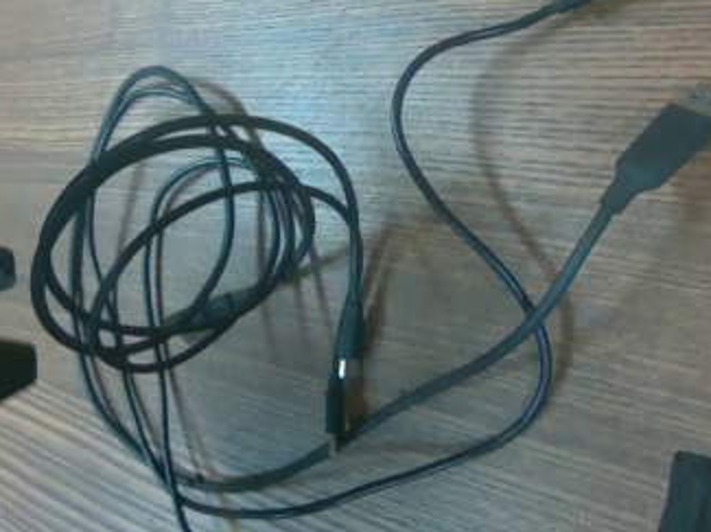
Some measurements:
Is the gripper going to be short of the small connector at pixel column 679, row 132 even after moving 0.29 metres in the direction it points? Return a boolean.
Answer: False
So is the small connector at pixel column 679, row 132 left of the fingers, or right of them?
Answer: Right
